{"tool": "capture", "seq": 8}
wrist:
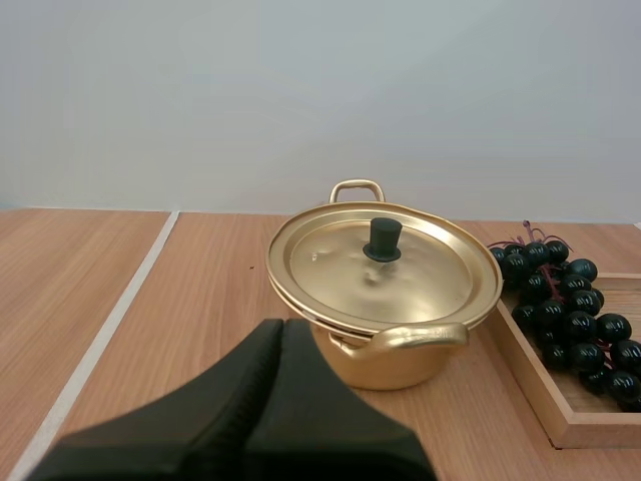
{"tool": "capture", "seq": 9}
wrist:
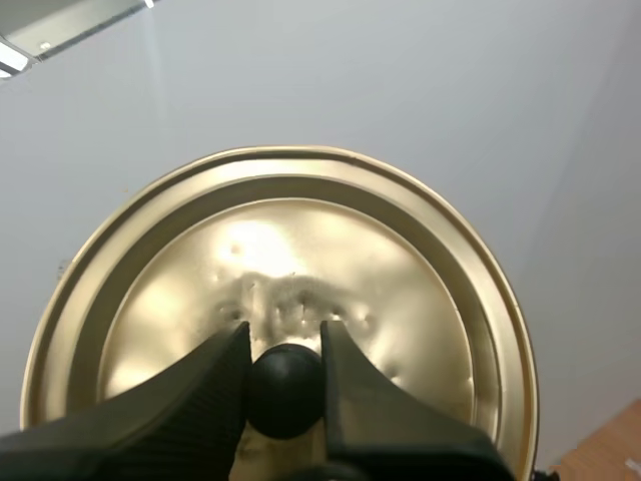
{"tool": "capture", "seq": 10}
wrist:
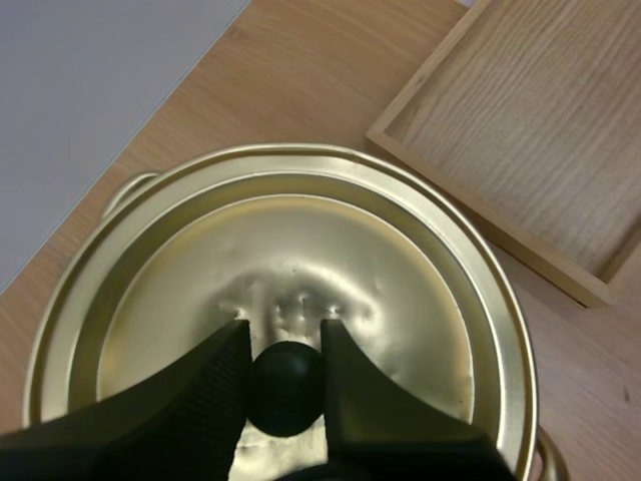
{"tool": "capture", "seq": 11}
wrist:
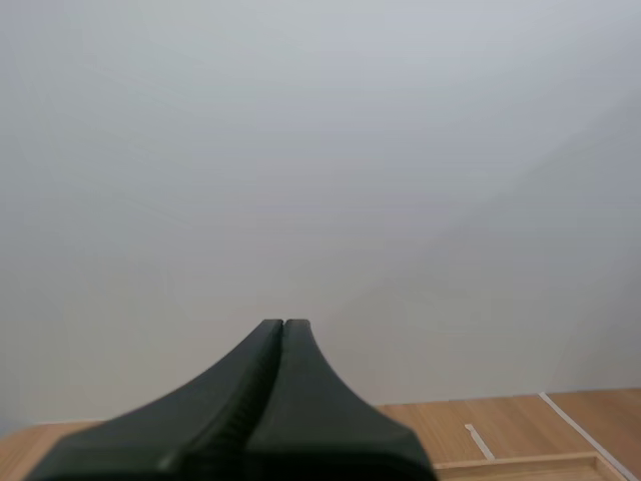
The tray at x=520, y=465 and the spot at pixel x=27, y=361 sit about 66.3 cm from each other.
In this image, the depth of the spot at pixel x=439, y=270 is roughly 57.2 cm.
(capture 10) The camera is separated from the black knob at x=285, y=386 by 11.5 cm.
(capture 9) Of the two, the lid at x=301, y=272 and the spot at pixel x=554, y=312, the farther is the spot at pixel x=554, y=312.
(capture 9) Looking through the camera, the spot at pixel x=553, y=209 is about 50.5 cm away.
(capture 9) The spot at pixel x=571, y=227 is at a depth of 51.7 cm.
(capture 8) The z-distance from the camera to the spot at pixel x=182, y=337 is 30.4 cm.
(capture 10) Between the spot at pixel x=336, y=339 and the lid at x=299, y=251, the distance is 5.4 cm.
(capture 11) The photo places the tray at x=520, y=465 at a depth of 48.3 cm.
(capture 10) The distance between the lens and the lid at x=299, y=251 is 15.4 cm.
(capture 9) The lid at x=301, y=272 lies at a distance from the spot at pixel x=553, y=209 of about 47.0 cm.
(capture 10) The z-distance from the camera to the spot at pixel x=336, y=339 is 10.7 cm.
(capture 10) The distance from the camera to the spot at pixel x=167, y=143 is 28.0 cm.
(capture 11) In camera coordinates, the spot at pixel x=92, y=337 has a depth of 53.0 cm.
